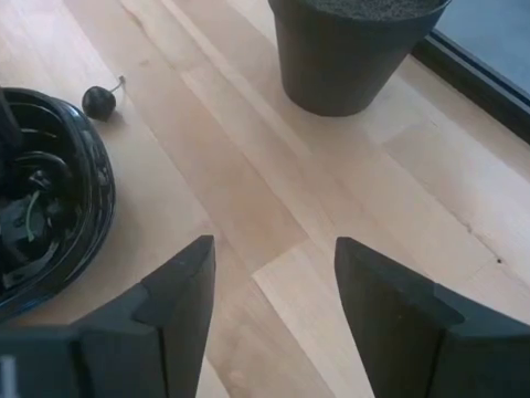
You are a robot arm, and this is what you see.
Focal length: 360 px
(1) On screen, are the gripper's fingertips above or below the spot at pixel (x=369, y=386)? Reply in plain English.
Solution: In the photo, the gripper's fingertips are above the spot at pixel (x=369, y=386).
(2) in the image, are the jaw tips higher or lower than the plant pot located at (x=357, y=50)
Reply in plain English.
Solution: The jaw tips are lower in the image.
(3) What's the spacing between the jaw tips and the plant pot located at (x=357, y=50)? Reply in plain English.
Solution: Distance from the fingertips to the plant pot located at (x=357, y=50): 166 mm.
